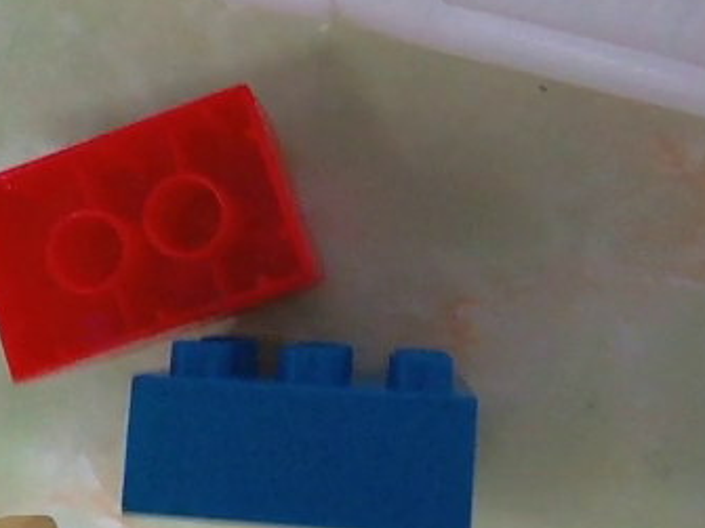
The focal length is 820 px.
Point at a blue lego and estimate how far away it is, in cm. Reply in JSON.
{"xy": [232, 442], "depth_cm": 11.2}
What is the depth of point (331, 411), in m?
0.112
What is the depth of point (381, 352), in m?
0.143
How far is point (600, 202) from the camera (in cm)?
14.4
